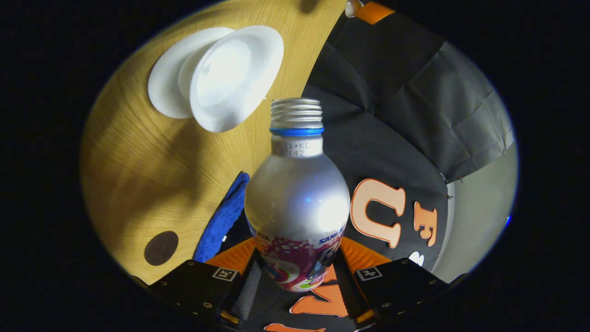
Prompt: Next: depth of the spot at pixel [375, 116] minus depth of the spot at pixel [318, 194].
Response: 513 mm

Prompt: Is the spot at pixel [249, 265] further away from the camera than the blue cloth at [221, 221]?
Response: Nope

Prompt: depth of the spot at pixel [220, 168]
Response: 228 mm

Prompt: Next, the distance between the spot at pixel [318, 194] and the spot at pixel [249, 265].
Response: 77 mm

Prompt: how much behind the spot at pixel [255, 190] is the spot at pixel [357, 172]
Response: 467 mm

